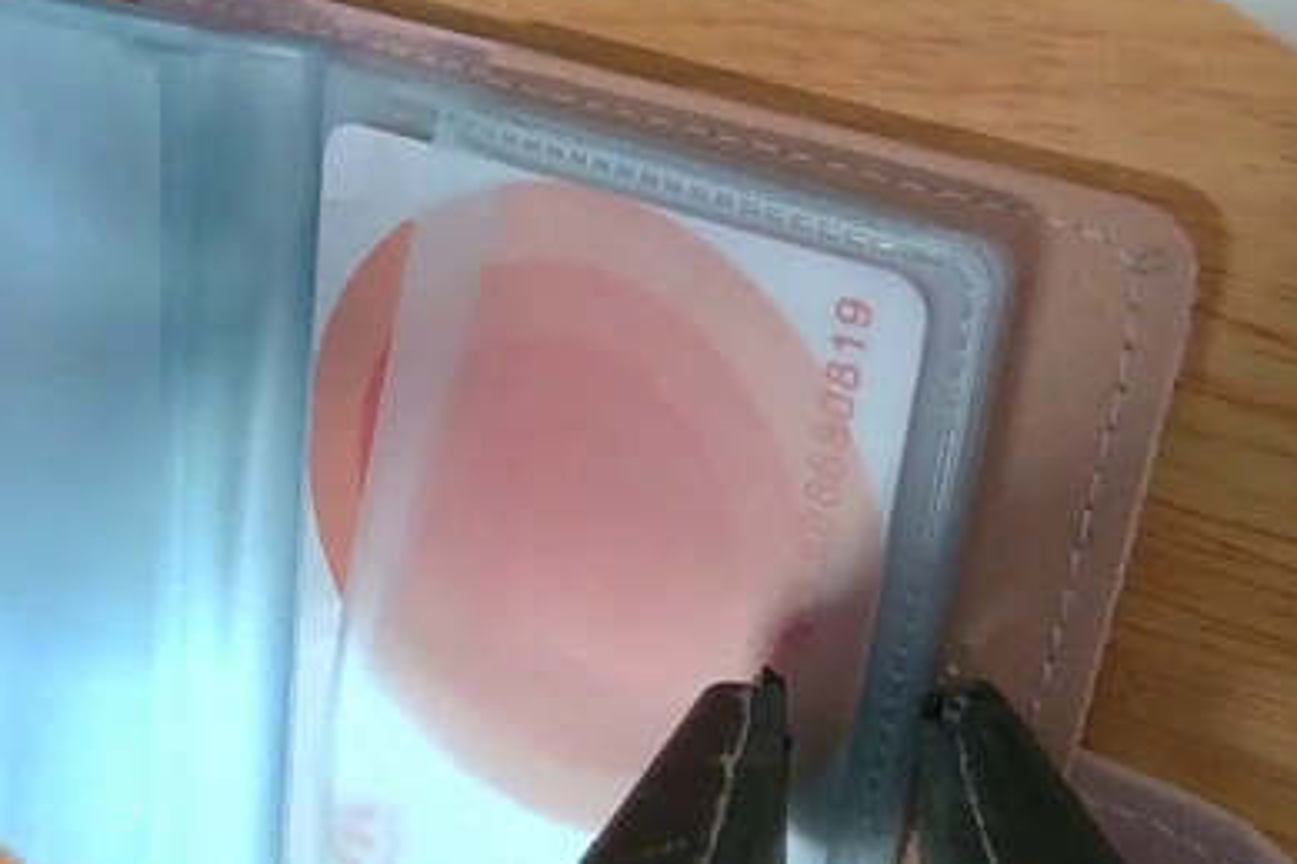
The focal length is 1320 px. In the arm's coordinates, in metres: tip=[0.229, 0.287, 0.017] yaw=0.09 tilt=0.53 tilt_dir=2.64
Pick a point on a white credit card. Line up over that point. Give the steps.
White credit card: pixel (611, 415)
Spot straight below the gripper: (860, 744)
Offset right in the image: about -0.020 m
Offset up in the image: about 0.023 m
Image right, in the arm's axes = (cos(yaw), sin(yaw)) = (cos(0.09), sin(0.09)) = (0.996, 0.090)
Image up, in the arm's axes = (-sin(yaw), cos(yaw)) = (-0.090, 0.996)
Move = offset right * image right + offset up * image up = -0.020 * (0.996, 0.090) + 0.023 * (-0.090, 0.996) = (-0.022, 0.021) m
New position = tip + move = (0.229, 0.287) + (-0.022, 0.021) = (0.207, 0.308) m
Distance to move = sqrt((-0.022)^2 + 0.021^2) = 0.030 m
Lined up already (within 0.02 m)? 0.030 >= 0.02, so no
